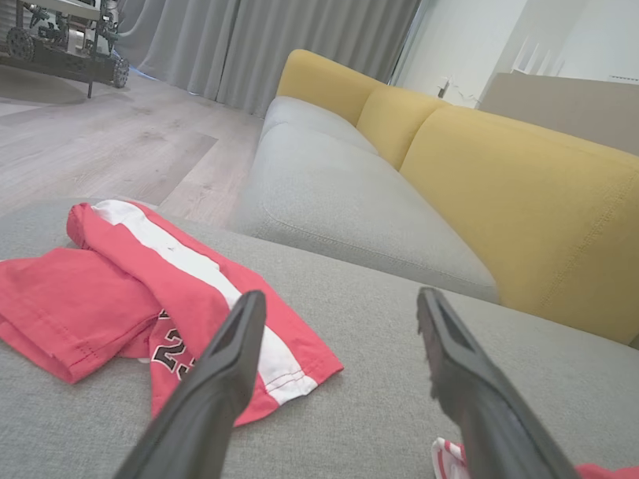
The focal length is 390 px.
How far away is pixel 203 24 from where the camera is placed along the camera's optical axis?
10.183ft

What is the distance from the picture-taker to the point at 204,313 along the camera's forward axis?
27.2cm

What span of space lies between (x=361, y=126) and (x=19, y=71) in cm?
194.5

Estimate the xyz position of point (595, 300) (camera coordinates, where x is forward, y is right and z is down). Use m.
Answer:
(0.718, 0.538, 0.120)

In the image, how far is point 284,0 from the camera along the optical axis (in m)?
3.06

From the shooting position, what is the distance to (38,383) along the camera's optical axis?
0.764 feet

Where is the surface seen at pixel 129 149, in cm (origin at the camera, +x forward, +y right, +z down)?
(163.9, -79.8, -37.7)

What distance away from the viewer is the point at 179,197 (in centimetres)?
138.2

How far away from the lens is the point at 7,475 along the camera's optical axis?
0.19 meters

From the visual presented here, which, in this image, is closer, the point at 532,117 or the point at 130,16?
the point at 532,117

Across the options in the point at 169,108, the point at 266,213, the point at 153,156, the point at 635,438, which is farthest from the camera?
the point at 169,108

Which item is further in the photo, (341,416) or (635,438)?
(635,438)

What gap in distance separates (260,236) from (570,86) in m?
1.19

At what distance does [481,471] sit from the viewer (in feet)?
0.21

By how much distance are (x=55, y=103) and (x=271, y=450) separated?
85.41 inches

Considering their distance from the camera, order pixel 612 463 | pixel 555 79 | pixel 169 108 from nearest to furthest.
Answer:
pixel 612 463 < pixel 555 79 < pixel 169 108

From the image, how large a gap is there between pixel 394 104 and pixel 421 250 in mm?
1386

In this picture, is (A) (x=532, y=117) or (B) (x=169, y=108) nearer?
(A) (x=532, y=117)

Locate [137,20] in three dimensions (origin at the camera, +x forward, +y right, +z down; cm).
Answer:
(308.6, -146.0, -176.1)

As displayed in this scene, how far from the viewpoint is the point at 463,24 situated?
6.996 feet

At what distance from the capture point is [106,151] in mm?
1538

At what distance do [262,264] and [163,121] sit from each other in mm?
2040

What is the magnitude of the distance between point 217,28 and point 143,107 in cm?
125.6
